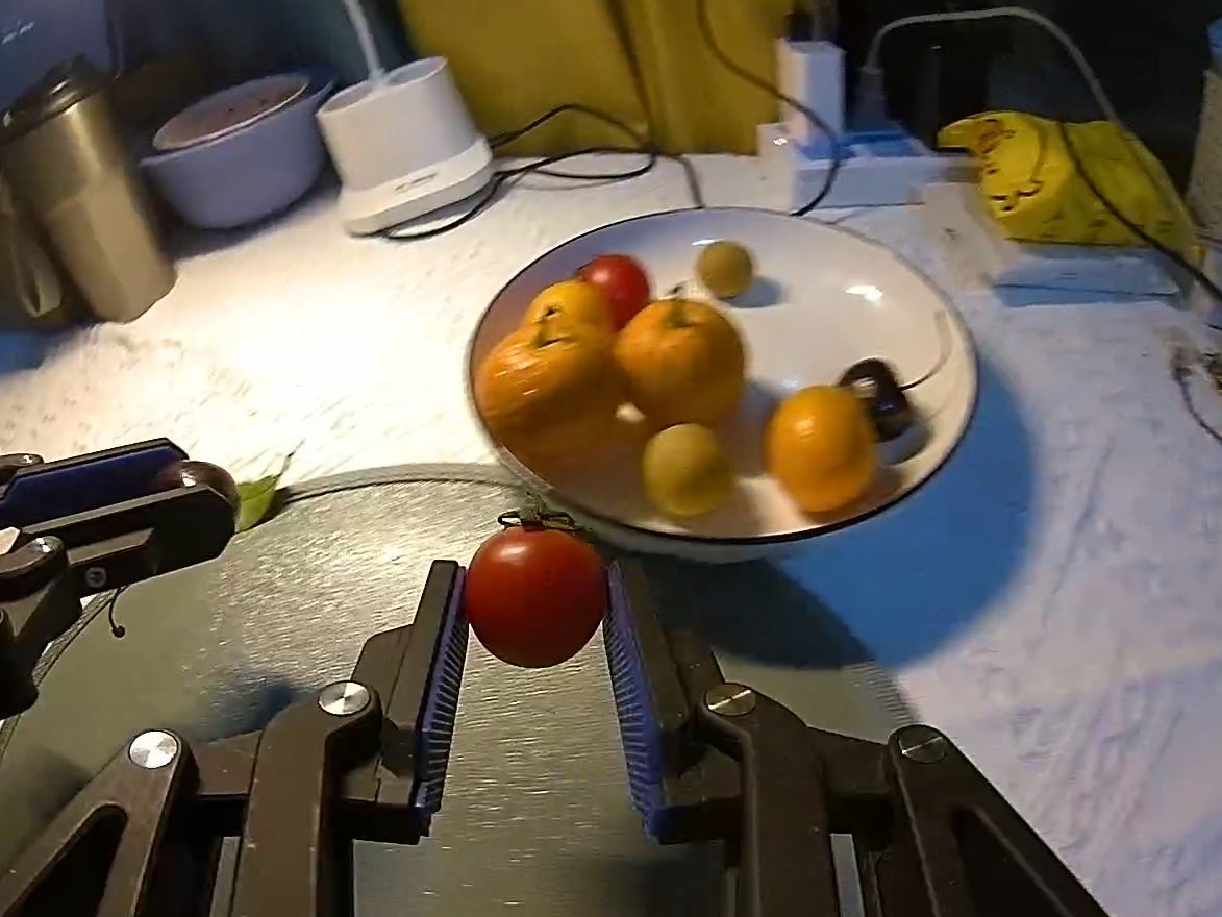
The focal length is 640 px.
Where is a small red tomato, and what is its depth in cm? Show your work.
Location: (535, 598)
Edges: (494, 655), (578, 528)
Size in pixels = √((578 − 494)² + (655 − 528)²) = 152 px
Actual size ≈ 2.8 cm
Distance = focal length × actual size / size in pixels = 640 × 2.8 / 152 = 11.8 cm
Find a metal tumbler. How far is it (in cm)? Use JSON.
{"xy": [84, 197], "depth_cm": 29.3}
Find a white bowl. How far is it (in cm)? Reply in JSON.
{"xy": [886, 311], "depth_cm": 21.9}
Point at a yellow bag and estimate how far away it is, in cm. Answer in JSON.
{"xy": [1063, 175], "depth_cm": 19.9}
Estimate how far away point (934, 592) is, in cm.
15.5
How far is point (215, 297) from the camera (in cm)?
35.1
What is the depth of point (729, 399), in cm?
19.2
